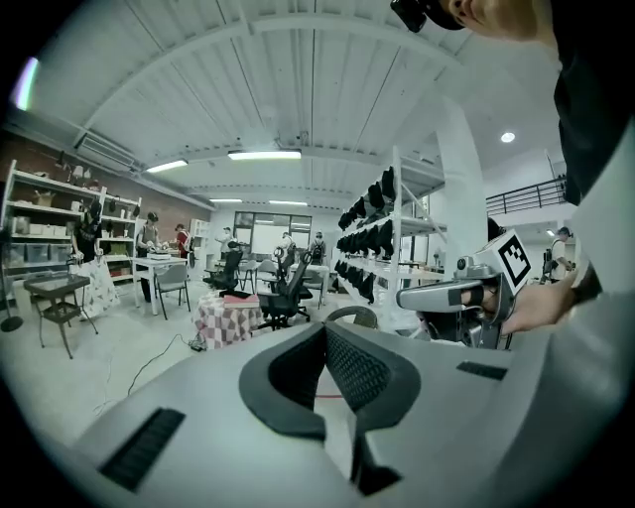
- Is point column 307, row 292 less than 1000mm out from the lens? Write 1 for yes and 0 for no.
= 0
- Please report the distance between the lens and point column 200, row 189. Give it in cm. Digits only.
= 351.1
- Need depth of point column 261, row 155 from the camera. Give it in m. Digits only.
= 1.855
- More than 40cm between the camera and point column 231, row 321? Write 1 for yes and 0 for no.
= 1
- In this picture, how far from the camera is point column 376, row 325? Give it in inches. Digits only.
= 39.4
